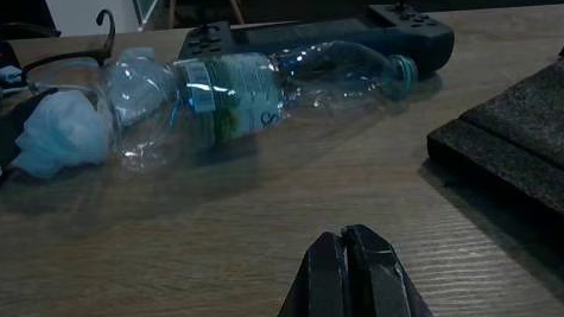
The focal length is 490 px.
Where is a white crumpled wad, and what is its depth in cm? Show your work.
Pixel: (57, 133)
Opposite edges: (15, 144), (110, 118)
Size in pixels = √((110 - 15)² + (144 - 118)²) = 98 px
True size ≈ 5.6 cm
Distance = focal length · true size / size in pixels = 490 · 5.6 / 98 = 28.0 cm
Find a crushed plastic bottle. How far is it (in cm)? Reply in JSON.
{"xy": [248, 96], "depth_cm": 28.0}
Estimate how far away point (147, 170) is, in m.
0.296
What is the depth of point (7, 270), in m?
0.236
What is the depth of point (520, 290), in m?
0.215
